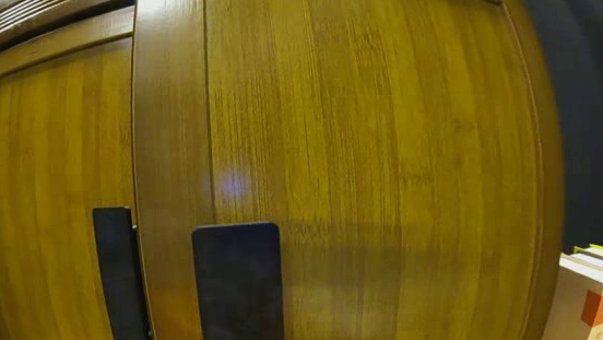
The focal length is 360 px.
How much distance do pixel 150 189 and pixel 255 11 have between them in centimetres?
13.3

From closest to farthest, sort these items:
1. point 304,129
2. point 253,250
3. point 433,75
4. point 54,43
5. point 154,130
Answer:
point 253,250 < point 154,130 < point 304,129 < point 433,75 < point 54,43

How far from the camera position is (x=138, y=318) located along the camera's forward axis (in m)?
0.218

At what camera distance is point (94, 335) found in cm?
25.5

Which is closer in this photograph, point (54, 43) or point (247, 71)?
point (247, 71)

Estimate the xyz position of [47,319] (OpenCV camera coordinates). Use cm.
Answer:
(-25.9, 17.7, 26.1)

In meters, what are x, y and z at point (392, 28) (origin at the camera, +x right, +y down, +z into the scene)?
(0.065, -0.108, 0.215)

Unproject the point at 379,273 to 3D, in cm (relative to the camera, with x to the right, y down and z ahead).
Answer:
(5.2, 7.4, 21.0)

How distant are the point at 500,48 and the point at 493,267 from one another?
0.192 metres

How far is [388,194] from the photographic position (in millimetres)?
212

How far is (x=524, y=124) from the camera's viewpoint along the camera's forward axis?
24.0 cm

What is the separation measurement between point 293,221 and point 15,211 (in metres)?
0.288

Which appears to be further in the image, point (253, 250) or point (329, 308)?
point (329, 308)

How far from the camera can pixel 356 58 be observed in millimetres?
208

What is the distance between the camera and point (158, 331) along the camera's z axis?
16.1cm

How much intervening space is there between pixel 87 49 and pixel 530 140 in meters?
0.387

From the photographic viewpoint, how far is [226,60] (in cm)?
18.4

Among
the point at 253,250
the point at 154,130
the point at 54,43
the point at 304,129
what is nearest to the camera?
the point at 253,250

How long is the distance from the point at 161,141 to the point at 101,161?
124 mm

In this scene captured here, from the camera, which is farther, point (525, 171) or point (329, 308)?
point (525, 171)

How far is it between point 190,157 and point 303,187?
0.214 feet

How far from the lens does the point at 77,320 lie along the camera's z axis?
0.257 meters

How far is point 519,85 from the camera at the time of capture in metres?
0.239
